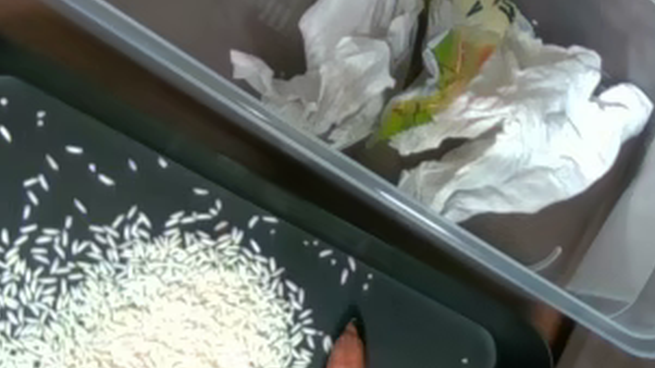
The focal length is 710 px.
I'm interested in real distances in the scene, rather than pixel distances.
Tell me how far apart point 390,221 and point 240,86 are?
0.278ft

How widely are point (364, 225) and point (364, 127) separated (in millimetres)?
52

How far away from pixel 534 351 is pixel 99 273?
18.5 centimetres

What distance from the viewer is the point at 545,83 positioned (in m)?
0.288

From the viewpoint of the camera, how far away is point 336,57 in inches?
10.33

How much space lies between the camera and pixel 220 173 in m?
0.303

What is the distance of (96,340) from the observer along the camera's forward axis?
0.294 m

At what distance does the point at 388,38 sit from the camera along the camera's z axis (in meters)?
0.269

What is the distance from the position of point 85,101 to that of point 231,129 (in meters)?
0.058

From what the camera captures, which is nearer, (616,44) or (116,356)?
(116,356)

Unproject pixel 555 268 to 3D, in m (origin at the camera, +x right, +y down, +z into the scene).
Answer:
(0.107, 0.040, 0.321)

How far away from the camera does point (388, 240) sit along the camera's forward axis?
309mm

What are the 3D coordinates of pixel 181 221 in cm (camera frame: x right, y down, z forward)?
(-6.0, 1.6, 30.2)

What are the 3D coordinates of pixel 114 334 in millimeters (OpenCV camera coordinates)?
(-87, 62, 295)

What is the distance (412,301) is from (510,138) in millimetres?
85

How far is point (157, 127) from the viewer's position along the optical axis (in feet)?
0.976

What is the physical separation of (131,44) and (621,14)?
195 mm

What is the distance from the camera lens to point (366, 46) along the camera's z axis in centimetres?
25.5

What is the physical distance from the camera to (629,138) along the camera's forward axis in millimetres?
327
